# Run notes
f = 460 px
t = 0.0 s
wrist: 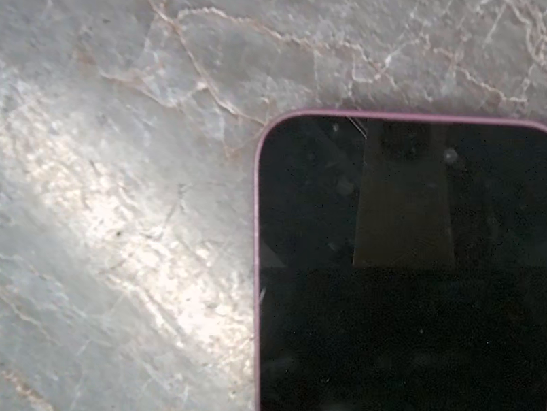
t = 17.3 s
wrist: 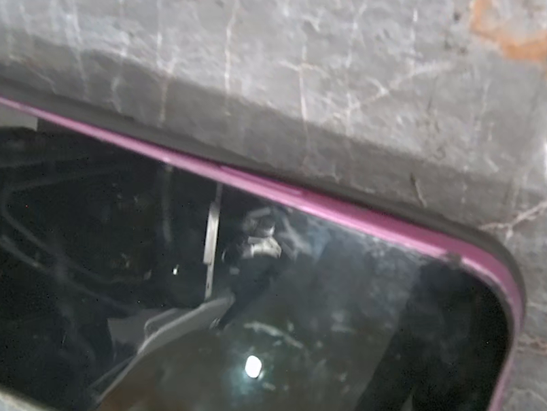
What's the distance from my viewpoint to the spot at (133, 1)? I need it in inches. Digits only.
4.3

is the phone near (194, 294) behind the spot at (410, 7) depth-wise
yes

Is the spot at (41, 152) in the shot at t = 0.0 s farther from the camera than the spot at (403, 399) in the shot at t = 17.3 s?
yes

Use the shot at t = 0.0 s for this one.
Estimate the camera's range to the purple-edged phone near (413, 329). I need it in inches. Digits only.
4.1

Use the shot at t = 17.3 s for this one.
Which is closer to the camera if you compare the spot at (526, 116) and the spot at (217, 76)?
spot at (526, 116)

